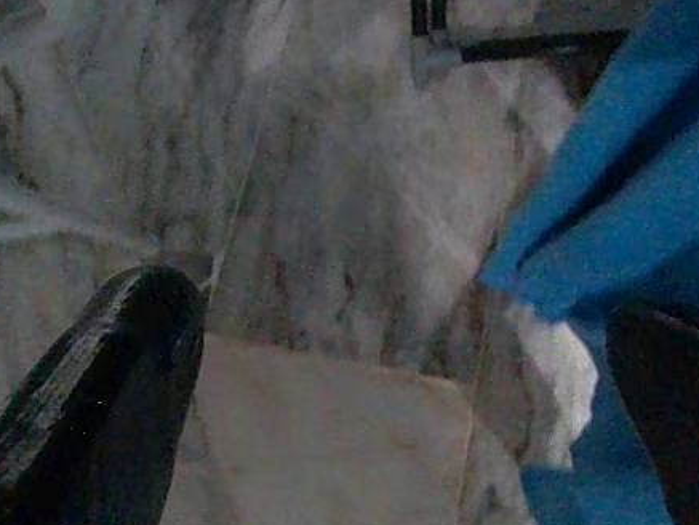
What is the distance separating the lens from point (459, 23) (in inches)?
30.90

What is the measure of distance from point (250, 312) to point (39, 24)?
494mm

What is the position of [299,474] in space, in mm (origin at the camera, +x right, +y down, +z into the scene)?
(-49, 210, 638)

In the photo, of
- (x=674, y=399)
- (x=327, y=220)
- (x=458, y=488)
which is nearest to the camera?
(x=674, y=399)

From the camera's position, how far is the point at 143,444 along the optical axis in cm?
7.6

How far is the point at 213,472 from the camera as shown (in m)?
0.65

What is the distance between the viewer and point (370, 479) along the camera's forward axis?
630 mm

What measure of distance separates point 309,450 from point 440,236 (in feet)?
0.86

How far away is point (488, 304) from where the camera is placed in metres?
0.67

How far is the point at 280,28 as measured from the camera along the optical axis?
31.80 inches

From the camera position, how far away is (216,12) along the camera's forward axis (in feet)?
2.72

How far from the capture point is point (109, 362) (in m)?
0.07

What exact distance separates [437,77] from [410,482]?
0.45 metres

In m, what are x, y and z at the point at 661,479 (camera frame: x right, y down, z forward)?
(0.044, 0.031, 0.089)

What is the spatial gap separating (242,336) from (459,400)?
235 millimetres

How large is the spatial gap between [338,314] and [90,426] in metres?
0.62

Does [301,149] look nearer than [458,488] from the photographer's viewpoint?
No

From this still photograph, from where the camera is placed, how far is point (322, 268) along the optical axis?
702mm

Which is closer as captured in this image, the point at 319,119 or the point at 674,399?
the point at 674,399

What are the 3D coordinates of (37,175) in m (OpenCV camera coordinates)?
(-0.371, -0.103, 0.785)

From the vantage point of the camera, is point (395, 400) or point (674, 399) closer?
point (674, 399)

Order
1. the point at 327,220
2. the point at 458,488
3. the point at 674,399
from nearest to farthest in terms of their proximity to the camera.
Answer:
the point at 674,399 < the point at 458,488 < the point at 327,220

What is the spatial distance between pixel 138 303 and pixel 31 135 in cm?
82.6
